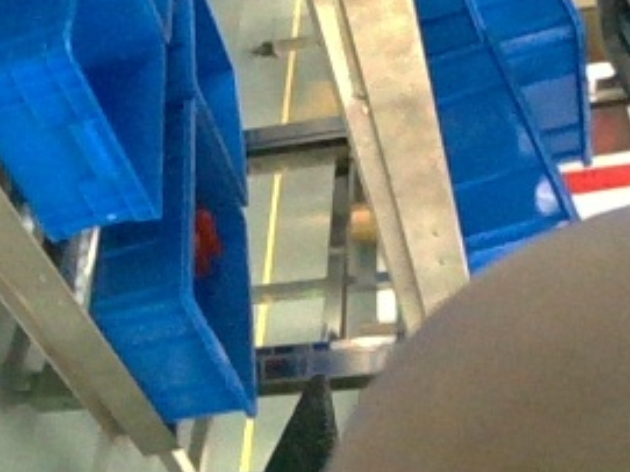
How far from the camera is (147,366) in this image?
1.614 m

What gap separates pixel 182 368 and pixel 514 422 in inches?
62.38

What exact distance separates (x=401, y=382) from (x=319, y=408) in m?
0.050

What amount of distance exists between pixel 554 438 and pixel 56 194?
1.262 metres

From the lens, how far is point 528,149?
54.48 inches

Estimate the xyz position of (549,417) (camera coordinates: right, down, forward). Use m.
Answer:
(0.019, 0.014, 0.076)

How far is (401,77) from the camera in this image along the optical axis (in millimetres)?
952

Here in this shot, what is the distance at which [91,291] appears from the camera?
4.901 feet

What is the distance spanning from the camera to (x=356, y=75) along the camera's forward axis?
0.932m

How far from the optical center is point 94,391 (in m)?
1.584

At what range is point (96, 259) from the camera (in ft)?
5.091

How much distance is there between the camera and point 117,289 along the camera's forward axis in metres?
1.497

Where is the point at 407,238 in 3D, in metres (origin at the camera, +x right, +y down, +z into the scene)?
(0.110, 0.003, 1.128)

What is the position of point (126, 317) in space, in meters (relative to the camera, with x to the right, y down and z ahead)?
(-0.300, 0.130, 1.491)

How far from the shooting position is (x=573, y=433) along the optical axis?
75 mm
